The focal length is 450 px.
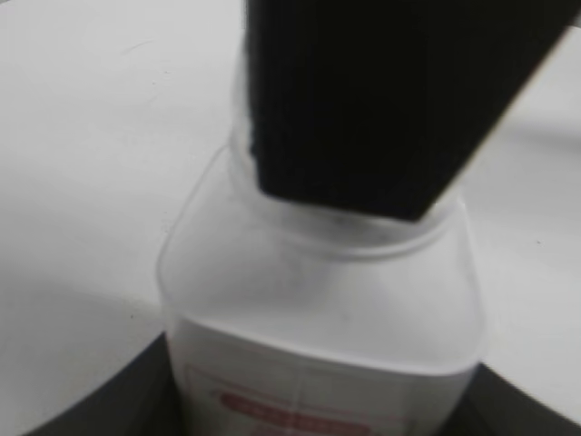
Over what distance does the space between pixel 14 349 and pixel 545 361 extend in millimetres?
164

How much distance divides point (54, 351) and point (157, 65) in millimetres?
179

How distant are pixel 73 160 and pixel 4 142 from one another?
0.034 m

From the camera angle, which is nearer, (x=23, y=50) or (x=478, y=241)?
(x=478, y=241)

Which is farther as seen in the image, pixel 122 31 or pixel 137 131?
pixel 122 31

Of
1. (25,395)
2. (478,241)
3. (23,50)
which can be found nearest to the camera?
(25,395)

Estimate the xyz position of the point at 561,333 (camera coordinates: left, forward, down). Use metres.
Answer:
(-0.092, 0.153, 0.044)

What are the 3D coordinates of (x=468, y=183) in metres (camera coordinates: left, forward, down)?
(-0.083, 0.209, -0.009)

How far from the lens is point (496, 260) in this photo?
17.5cm

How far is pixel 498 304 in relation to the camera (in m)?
0.160

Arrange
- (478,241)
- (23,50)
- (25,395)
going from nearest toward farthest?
(25,395)
(478,241)
(23,50)

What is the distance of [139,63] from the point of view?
263 millimetres

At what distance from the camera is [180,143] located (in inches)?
8.32

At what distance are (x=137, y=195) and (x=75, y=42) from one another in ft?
0.483

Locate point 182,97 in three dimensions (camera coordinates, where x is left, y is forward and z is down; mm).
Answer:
(58, 241, -57)

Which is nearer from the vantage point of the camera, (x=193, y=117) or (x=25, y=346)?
(x=25, y=346)

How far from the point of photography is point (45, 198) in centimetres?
17.8

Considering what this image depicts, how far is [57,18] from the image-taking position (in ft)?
0.967

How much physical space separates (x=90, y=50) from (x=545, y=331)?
271 millimetres

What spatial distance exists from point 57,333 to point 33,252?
0.120ft

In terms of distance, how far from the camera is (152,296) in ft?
0.490

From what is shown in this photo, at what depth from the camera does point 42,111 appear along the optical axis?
8.65 inches

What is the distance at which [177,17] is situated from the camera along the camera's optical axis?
0.314m
